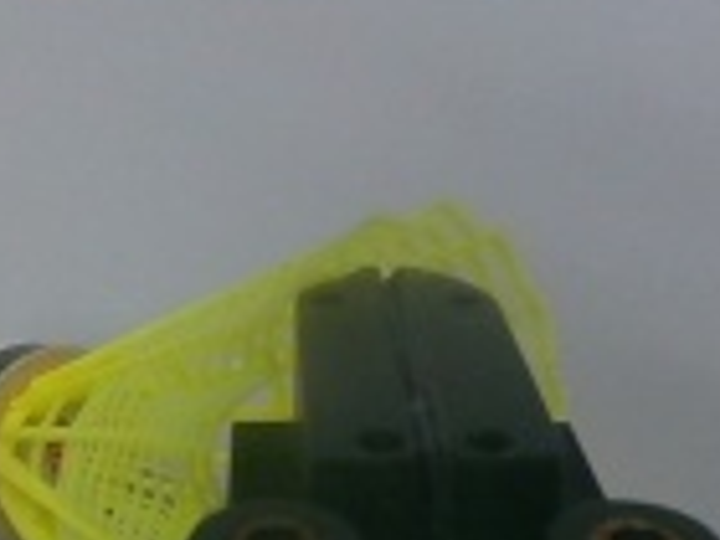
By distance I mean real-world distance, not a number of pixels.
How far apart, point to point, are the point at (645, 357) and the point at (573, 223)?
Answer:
About 0.026 m.
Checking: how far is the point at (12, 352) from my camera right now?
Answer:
About 0.161 m.
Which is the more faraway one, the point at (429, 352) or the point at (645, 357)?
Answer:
The point at (645, 357).
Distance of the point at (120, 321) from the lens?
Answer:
About 0.173 m.
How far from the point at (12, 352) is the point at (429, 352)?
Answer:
About 0.086 m.
